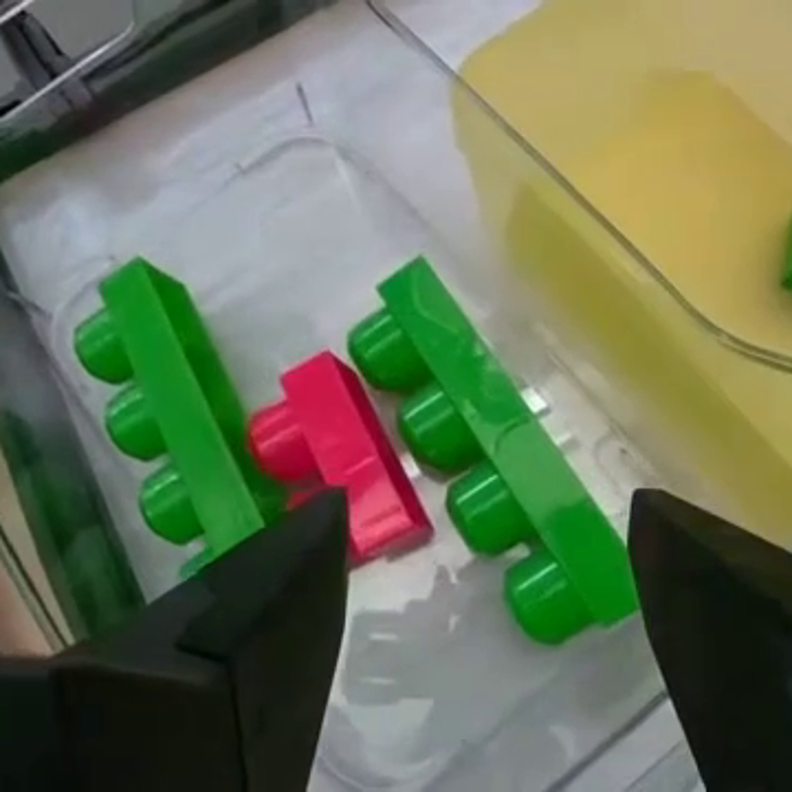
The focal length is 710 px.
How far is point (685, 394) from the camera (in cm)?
23.6
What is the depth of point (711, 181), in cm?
27.0
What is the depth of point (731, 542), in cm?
8.5
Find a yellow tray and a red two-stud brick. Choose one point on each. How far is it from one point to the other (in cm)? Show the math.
Yellow tray: pixel (689, 102), depth ≈ 28.0 cm
Red two-stud brick: pixel (317, 438), depth ≈ 22.1 cm
Gap in the image plane ≈ 19.1 cm
Depth gap = 28.0 - 22.1 = 5.9 cm
Total distance = √(gap in the image plane² + depth gap²) = √(19.1² + 5.9²) = 20.0 cm
